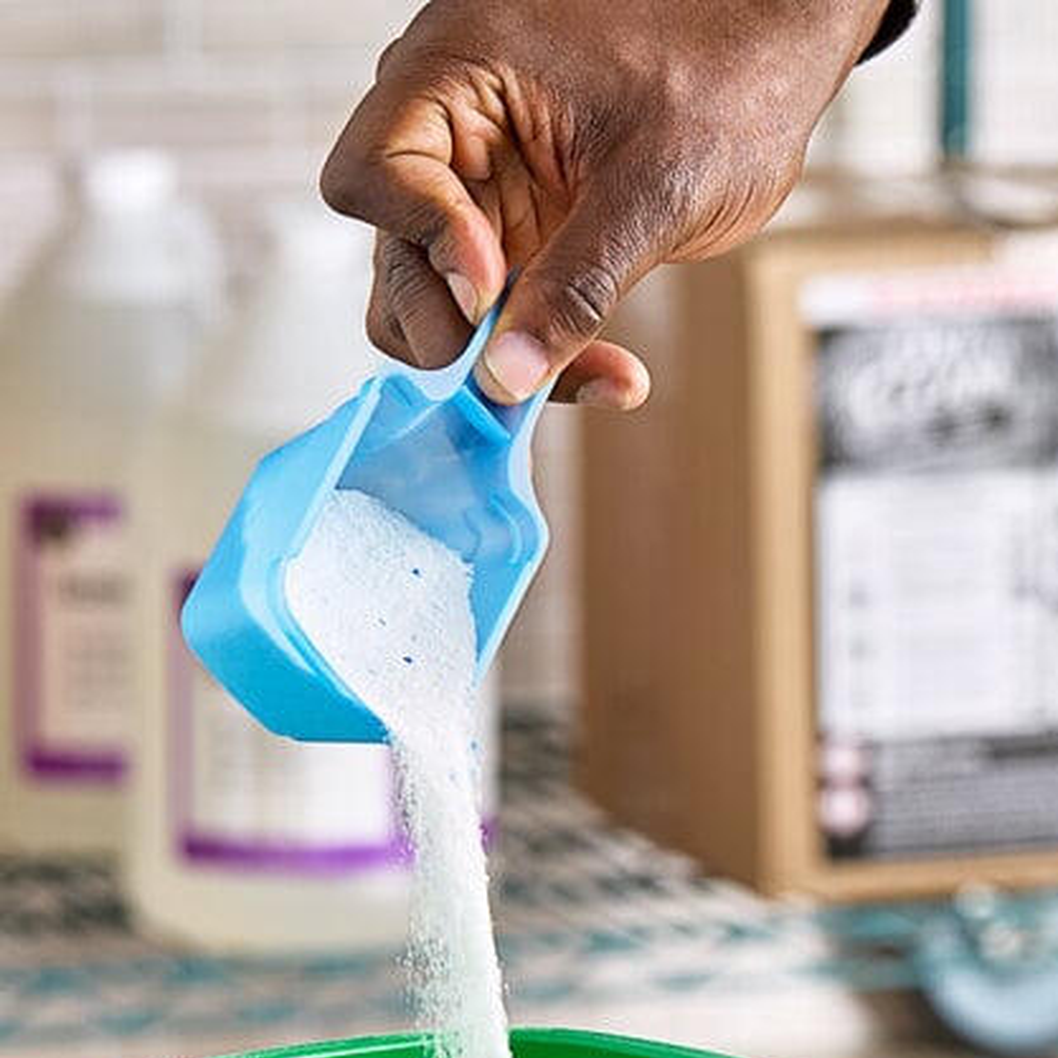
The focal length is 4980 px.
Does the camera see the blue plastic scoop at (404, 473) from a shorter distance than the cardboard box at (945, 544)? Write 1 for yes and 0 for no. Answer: 1
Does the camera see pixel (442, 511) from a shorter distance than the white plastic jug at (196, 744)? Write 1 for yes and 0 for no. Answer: 1
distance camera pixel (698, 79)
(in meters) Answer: 1.178
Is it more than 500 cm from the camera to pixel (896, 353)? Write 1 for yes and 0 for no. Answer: 0
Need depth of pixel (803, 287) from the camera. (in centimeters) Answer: 223.8
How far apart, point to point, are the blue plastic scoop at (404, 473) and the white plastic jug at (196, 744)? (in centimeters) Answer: 116.5
